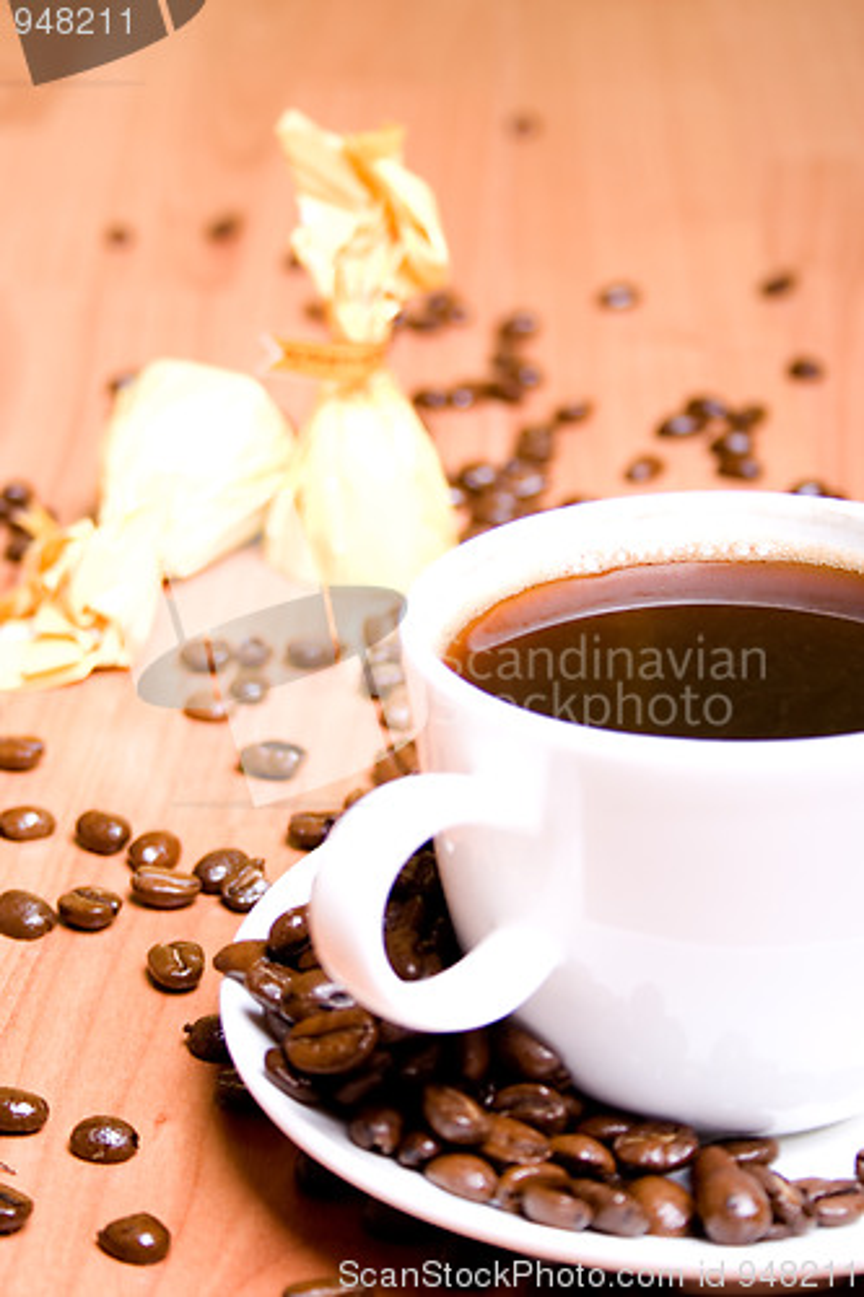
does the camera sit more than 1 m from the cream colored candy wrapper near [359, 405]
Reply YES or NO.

NO

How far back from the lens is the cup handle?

0.333 m

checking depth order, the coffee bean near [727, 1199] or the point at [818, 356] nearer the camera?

the coffee bean near [727, 1199]

